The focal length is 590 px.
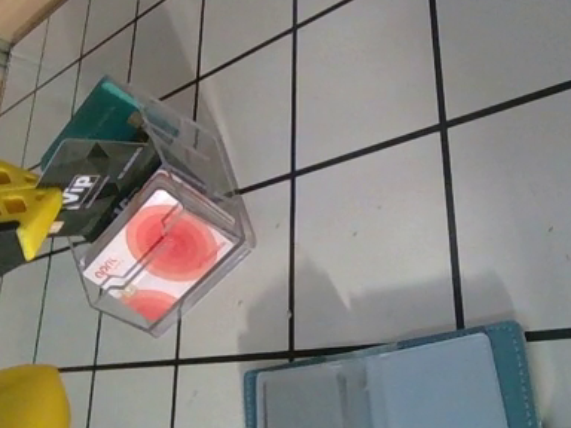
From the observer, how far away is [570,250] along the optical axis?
8.66 inches

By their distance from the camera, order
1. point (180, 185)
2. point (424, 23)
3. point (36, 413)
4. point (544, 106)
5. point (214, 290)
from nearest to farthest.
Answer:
point (36, 413) → point (544, 106) → point (424, 23) → point (180, 185) → point (214, 290)

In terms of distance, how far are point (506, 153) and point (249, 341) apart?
17.6cm

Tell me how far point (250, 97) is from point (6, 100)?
46.8cm

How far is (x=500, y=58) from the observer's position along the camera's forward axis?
0.849ft

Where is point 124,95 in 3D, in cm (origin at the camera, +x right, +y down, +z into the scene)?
(-9.9, -7.3, 36.6)

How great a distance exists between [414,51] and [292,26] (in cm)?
10.5

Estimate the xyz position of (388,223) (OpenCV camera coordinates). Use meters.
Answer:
(0.051, 0.005, 0.285)

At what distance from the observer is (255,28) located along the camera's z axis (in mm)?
400

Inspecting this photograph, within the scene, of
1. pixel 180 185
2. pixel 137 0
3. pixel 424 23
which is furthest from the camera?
pixel 137 0

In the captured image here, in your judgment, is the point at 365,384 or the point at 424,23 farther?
the point at 424,23

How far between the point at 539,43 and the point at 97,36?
0.46 meters

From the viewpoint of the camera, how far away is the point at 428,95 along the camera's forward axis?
0.931 ft

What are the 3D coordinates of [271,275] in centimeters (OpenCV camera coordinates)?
(-0.7, 3.4, 33.7)

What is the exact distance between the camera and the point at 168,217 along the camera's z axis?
1.127 ft

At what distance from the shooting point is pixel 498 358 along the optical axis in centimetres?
22.6

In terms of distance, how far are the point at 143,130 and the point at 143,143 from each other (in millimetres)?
21

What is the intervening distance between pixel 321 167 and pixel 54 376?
243 millimetres

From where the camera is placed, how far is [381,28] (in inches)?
12.46

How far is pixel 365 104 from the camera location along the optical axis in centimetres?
31.3

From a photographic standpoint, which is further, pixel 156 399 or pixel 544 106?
pixel 156 399

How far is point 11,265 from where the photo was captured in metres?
0.32

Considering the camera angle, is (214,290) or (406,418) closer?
(406,418)
